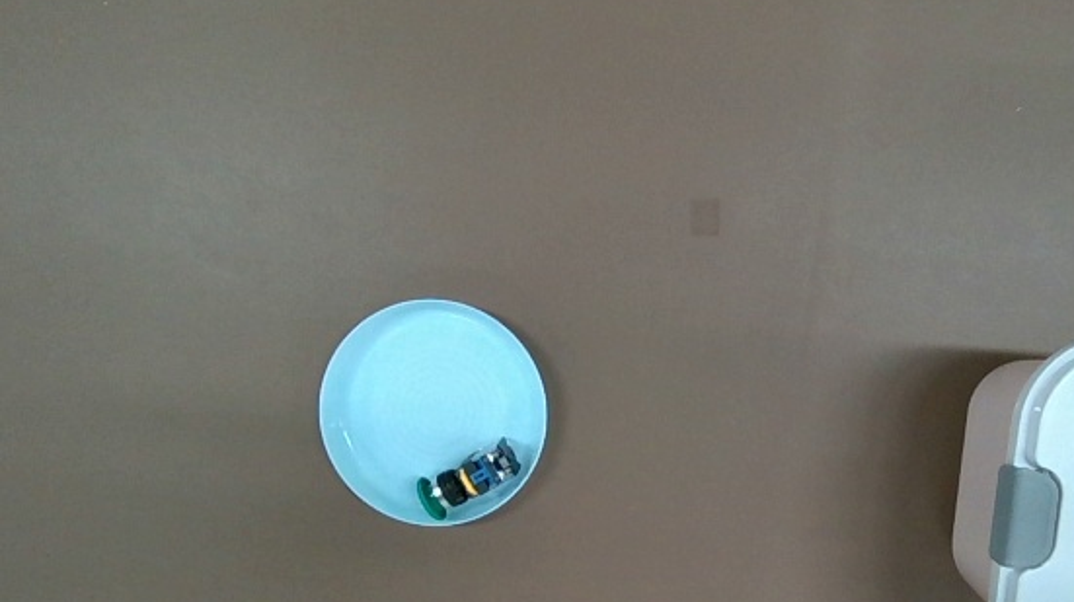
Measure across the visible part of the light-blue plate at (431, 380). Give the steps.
Real size: about 18.4 cm
Opposite edges: (320, 413), (546, 413)
Size in pixels = 546 - 320 = 226 px
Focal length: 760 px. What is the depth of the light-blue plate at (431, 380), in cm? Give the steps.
Depth = focal length * real size / size in pixels = 760 * 18.4 / 226 = 61.9 cm
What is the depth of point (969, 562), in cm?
56.9
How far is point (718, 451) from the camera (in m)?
0.626
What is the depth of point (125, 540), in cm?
63.8
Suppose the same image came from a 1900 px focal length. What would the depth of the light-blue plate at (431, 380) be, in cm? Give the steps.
Depth = focal length * real size / size in pixels = 1900 * 18.4 / 226 = 154.7 cm
